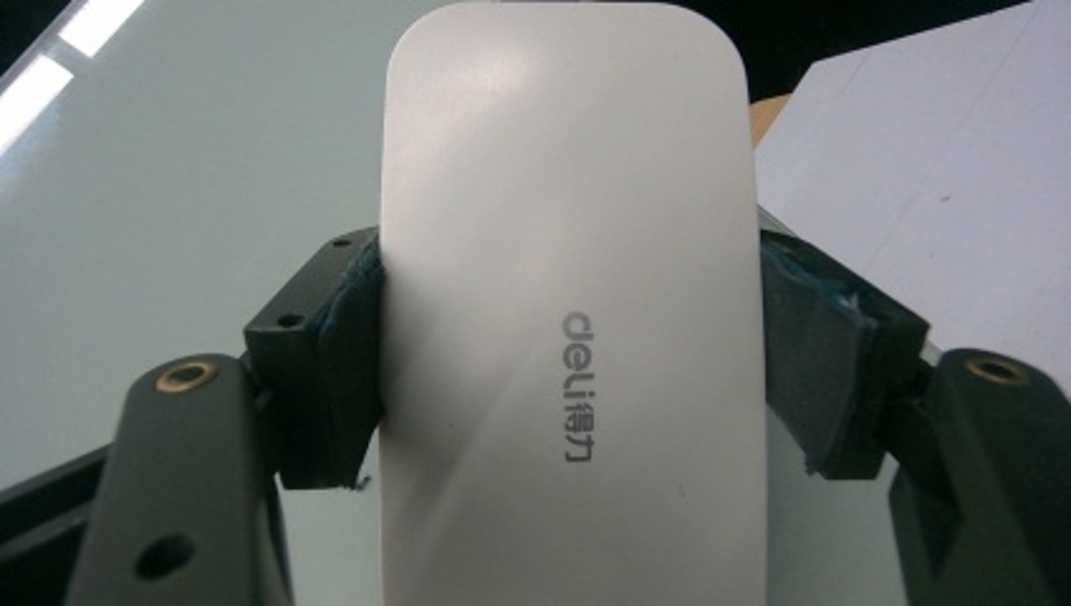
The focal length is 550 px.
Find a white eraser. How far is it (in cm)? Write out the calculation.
Position in the image: (574, 430)
Edge pixels: (385, 304), (759, 304)
Size in pixels = 759 − 385 = 374 px
True size ≈ 6.6 cm
Distance = focal length × true size / size in pixels = 550 × 6.6 / 374 = 9.7 cm
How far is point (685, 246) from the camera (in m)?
0.098
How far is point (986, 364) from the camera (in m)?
0.071
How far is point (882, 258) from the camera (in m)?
0.282
